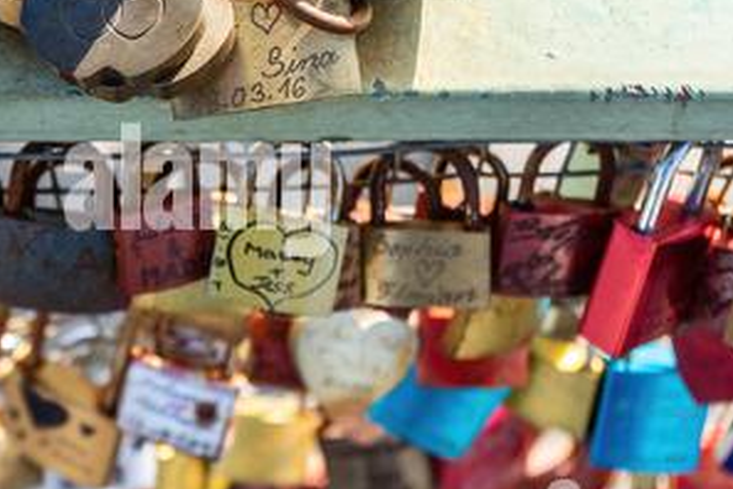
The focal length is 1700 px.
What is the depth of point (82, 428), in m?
0.577
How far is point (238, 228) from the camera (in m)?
0.451
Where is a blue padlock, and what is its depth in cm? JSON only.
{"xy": [435, 416], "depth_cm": 56.7}
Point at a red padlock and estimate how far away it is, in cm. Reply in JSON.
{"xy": [650, 263], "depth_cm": 45.9}
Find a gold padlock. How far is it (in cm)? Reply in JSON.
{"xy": [559, 386], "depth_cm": 55.1}
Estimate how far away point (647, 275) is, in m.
0.461
